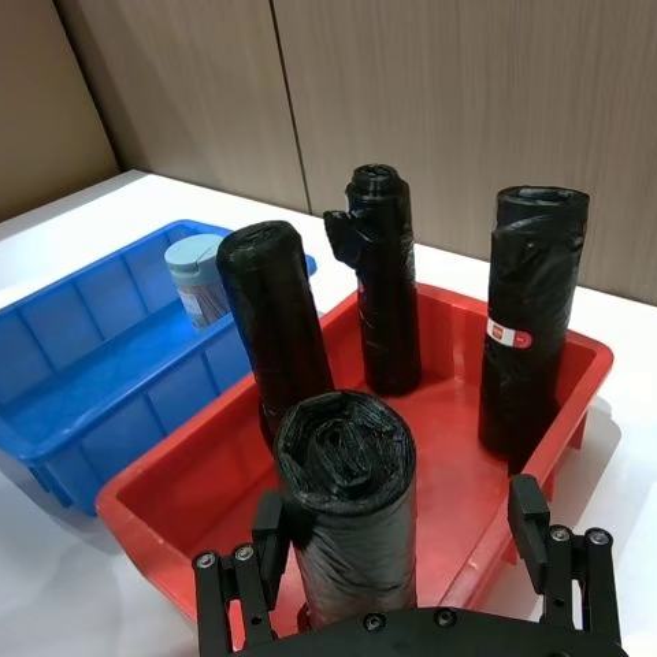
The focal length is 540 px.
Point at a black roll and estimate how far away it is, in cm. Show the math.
Location: (346, 479)
Endpoints: (288, 517), (415, 490)
Apparent span = √((415 − 288)² + (517 − 490)²) = 130 px
Physical span ≈ 3.9 cm
Distance = focal length × physical span ÷ apparent span = 540 × 3.9 ÷ 130 = 16.2 cm
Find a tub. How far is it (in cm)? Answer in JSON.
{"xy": [196, 273], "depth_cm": 41.9}
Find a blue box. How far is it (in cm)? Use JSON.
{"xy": [48, 397], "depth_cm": 42.5}
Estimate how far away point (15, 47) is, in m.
0.688
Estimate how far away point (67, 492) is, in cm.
31.6
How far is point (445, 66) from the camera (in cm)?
45.9
